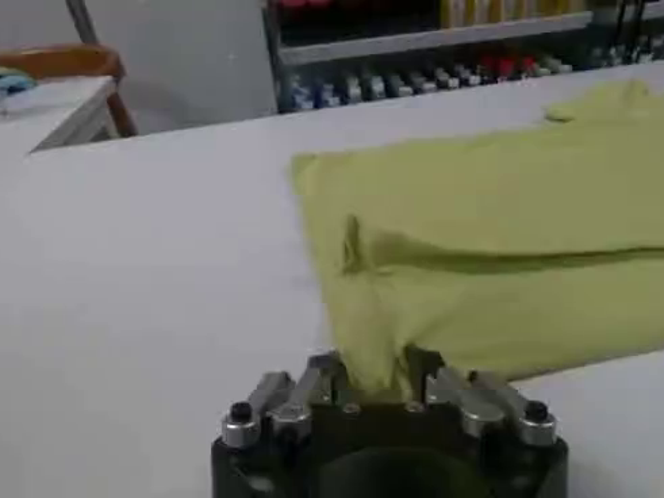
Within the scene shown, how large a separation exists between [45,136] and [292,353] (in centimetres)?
55.4

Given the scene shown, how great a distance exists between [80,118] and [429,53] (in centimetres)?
113.0

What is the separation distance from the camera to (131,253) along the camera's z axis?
13.66 inches

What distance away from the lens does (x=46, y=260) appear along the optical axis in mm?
353

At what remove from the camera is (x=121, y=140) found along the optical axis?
554mm

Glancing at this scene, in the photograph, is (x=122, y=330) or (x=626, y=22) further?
(x=626, y=22)

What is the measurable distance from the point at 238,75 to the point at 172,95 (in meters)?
0.27

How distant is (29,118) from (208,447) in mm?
693

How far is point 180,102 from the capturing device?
1789mm

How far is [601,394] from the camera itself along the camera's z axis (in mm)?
201

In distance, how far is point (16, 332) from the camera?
286mm

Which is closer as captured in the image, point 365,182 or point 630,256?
point 630,256

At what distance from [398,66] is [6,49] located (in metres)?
1.38

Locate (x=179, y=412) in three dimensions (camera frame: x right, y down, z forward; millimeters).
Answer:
(-76, 81, 223)

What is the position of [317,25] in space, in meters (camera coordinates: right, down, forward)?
(-0.039, -0.601, 1.203)

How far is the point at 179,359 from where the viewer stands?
0.825ft

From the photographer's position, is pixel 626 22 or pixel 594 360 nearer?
pixel 594 360

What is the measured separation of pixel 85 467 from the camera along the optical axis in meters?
0.20

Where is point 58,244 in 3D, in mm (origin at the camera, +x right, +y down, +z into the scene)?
(-223, -4, 371)

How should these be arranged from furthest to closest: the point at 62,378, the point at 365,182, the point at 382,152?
the point at 382,152
the point at 365,182
the point at 62,378

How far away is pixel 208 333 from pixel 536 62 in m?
1.45

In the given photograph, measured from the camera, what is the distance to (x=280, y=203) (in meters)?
0.39

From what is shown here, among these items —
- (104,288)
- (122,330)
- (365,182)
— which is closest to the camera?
(122,330)
